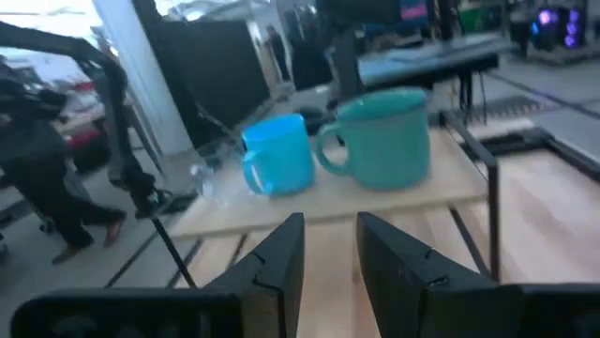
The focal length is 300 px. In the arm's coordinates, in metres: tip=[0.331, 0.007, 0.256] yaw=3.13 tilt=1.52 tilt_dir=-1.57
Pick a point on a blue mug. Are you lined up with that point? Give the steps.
Blue mug: pixel (277, 165)
Going straight down, the gripper lands: below the picture
Offset right in the picture ~ -0.061 m
Offset up in the picture ~ 0.266 m
Picture right, in the arm's axes = (cos(yaw), sin(yaw)) = (cos(3.13), sin(3.13)) = (-1.000, 0.012)
Picture up, in the arm's axes = (-sin(yaw), cos(yaw)) = (-0.012, -1.000)
Move = offset right * picture right + offset up * picture up = -0.061 * (-1.000, 0.012) + 0.266 * (-0.012, -1.000) = (0.058, -0.267) m
New position = tip + move = (0.331, 0.007) + (0.058, -0.267) = (0.389, -0.260) m
Length of the move = sqrt(0.058**2 + (-0.267)**2) = 0.273 m
Lined up (within 0.02 m)? 0.273 >= 0.02, so no
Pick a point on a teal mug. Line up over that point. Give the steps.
Teal mug: pixel (380, 127)
Going straight down, the gripper lands: below the picture
Offset right in the picture ~ 0.065 m
Offset up in the picture ~ 0.232 m
Picture right, in the arm's axes = (cos(yaw), sin(yaw)) = (cos(3.13), sin(3.13)) = (-1.000, 0.012)
Picture up, in the arm's axes = (-sin(yaw), cos(yaw)) = (-0.012, -1.000)
Move = offset right * picture right + offset up * picture up = 0.065 * (-1.000, 0.012) + 0.232 * (-0.012, -1.000) = (-0.068, -0.231) m
New position = tip + move = (0.331, 0.007) + (-0.068, -0.231) = (0.263, -0.224) m
Length of the move = sqrt((-0.068)**2 + (-0.231)**2) = 0.241 m
Lined up to begin with (within 0.02 m)? 0.241 >= 0.02, so no
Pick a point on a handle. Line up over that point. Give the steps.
Handle: pixel (338, 169)
Going straight down, the gripper lands: below the picture
Offset right in the picture ~ 0.015 m
Offset up in the picture ~ 0.283 m
Picture right, in the arm's axes = (cos(yaw), sin(yaw)) = (cos(3.13), sin(3.13)) = (-1.000, 0.012)
Picture up, in the arm's axes = (-sin(yaw), cos(yaw)) = (-0.012, -1.000)
Move = offset right * picture right + offset up * picture up = 0.015 * (-1.000, 0.012) + 0.283 * (-0.012, -1.000) = (-0.018, -0.283) m
New position = tip + move = (0.331, 0.007) + (-0.018, -0.283) = (0.313, -0.276) m
Length of the move = sqrt((-0.018)**2 + (-0.283)**2) = 0.284 m
Lined up to begin with (within 0.02 m)? 0.284 >= 0.02, so no
